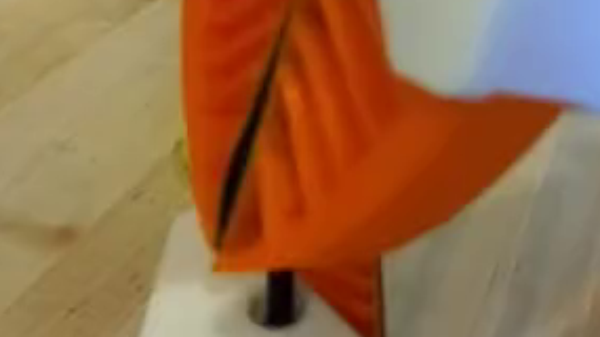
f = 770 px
1. For this image, determine the depth of the point at [289, 211]. No need to be exact.
Approx. 13 cm
2. For this image, determine the depth of the point at [500, 199]. No need to be exact.
Approx. 42 cm
3. For this image, determine the depth of the point at [529, 159]. No need to be exact.
Approx. 45 cm
4. For this image, determine the depth of the point at [158, 28]. No need to be exact.
Approx. 51 cm
5. For this image, determine the depth of the point at [217, 55]. No need to be exact.
Approx. 15 cm
6. For this image, determine the depth of the point at [403, 302]. No need to be exact.
Approx. 36 cm
7. Distance of the point at [257, 258] from the lens? No need to be exact.
Approx. 13 cm
8. What's the spatial distance between the point at [529, 159] and the point at [257, 258]? No need to be exact.
Approx. 35 cm
